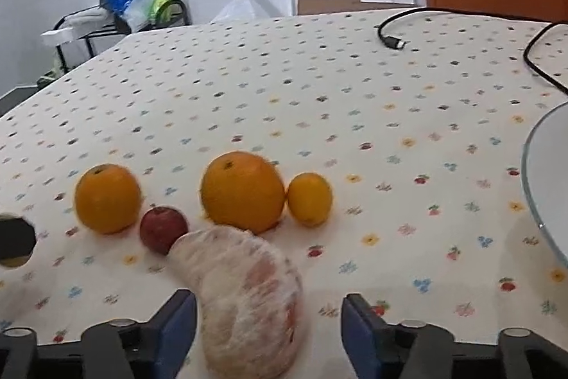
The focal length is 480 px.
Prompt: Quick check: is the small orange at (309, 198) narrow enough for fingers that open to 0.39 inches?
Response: Nope.

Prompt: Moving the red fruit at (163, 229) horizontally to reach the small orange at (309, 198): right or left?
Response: Right.

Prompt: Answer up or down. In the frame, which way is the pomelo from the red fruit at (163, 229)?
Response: Down.

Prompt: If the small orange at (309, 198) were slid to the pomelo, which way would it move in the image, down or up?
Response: Down.

